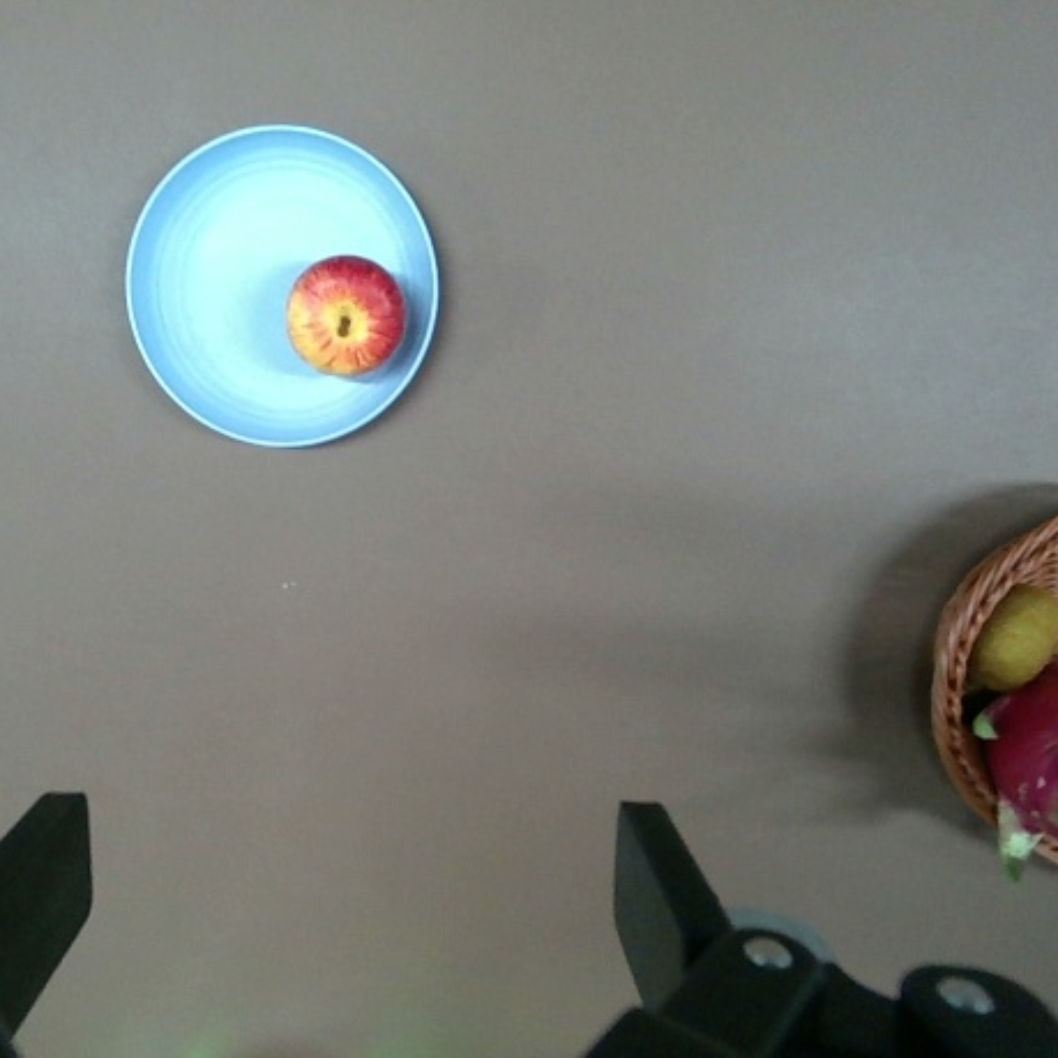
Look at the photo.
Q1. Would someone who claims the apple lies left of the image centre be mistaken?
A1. no

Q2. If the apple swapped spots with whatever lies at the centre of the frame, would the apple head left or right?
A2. right

